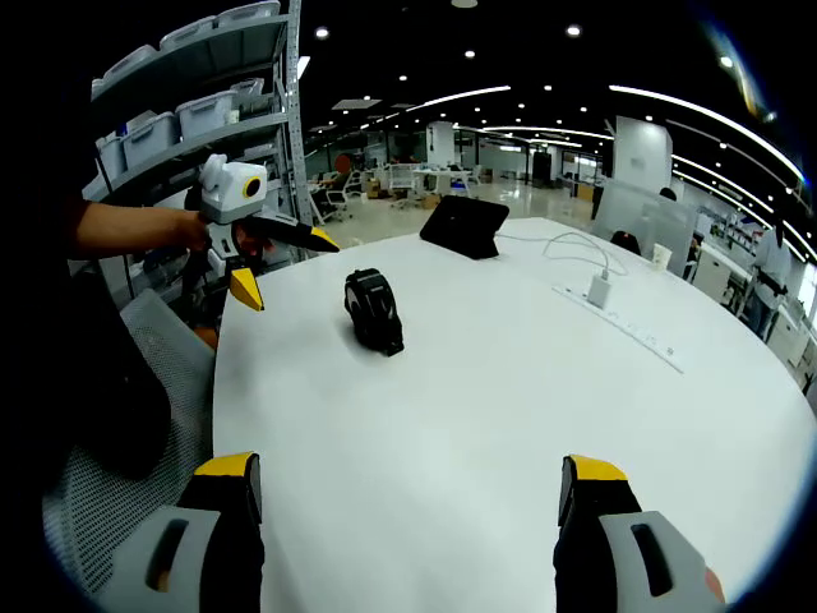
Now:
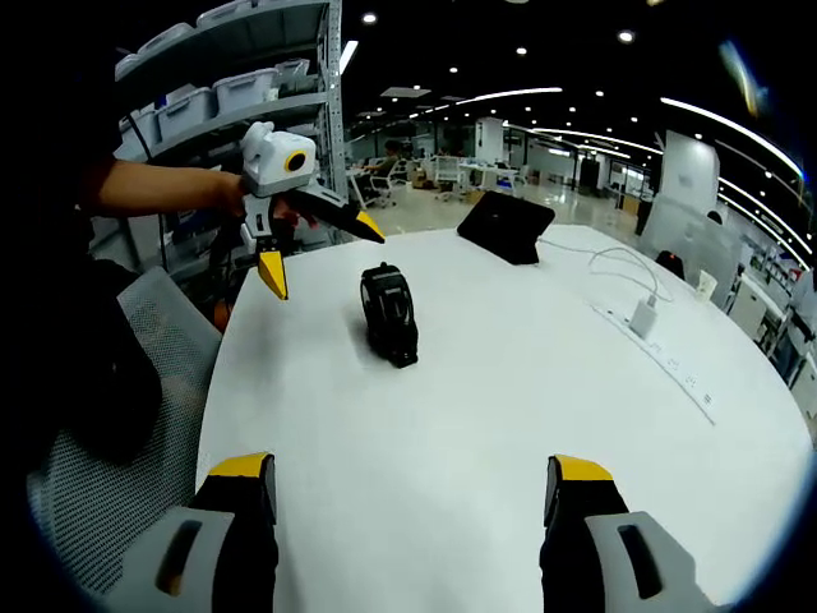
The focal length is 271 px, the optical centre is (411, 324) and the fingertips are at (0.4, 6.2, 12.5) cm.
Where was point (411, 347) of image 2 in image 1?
[397, 337]
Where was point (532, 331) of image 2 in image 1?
[501, 314]
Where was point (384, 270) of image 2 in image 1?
[366, 272]
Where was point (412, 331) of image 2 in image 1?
[397, 323]
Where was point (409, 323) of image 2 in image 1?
[392, 317]
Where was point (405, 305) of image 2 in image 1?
[389, 301]
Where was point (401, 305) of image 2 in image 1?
[386, 301]
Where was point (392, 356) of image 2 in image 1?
[383, 346]
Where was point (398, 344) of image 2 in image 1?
[387, 336]
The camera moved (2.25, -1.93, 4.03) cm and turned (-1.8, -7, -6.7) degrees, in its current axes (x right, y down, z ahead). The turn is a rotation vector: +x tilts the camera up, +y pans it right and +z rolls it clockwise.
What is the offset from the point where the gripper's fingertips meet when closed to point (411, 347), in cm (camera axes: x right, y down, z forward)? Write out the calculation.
In image 1: (397, 337)
Lens distortion: small
Corrected for the turn = (397, 337) rotated by (1.8, 7, 6.7) degrees = (429, 329)
Parallax in x = 429 − 411 = 18 px
Pixels from centre = 429 − 411 = 18 px
Depth = (focal length × move right − pixels from centre × move ahead) ÷ parallax = (271 × 2.25 − 18 × 4.03) ÷ 18 = (609.75 − 72.54) ÷ 18 = 537.21 ÷ 18 = 29.8 cm
Right of the camera = (x − centre x) × depth ÷ focal length = (411 − 411) × 29.8 ÷ 271 = 0.0 cm
Down from the camera = (y − centre y) × depth ÷ focal length = (347 − 324) × 29.8 ÷ 271 = 2.5 cm
Offset = (right, down, depth) − fingertips = (0.0, 2.5, 29.8) − (0.4, 6.2, 12.5) = (-0.4, -3.7, 17.3) cm
Is that point where the fingertips would close? no
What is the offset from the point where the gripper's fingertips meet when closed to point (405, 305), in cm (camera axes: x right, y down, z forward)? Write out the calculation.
In image 1: (389, 301)
Lens distortion: small
Corrected for the turn = (389, 301) rotated by (1.8, 7, 6.7) degrees = (425, 292)
Parallax in x = 425 − 405 = 20 px
Pixels from centre = 425 − 411 = 14 px
Depth = (focal length × move right − pixels from centre × move ahead) ÷ parallax = (271 × 2.25 − 14 × 4.03) ÷ 20 = (609.75 − 56.42) ÷ 20 = 553.33 ÷ 20 = 27.7 cm
Right of the camera = (x − centre x) × depth ÷ focal length = (405 − 411) × 27.7 ÷ 271 = -0.6 cm
Down from the camera = (y − centre y) × depth ÷ focal length = (305 − 324) × 27.7 ÷ 271 = -1.9 cm
Offset = (right, down, depth) − fingertips = (-0.6, -1.9, 27.7) − (0.4, 6.2, 12.5) = (-1.0, -8.1, 15.2) cm
Is that point where the fingertips would close? no
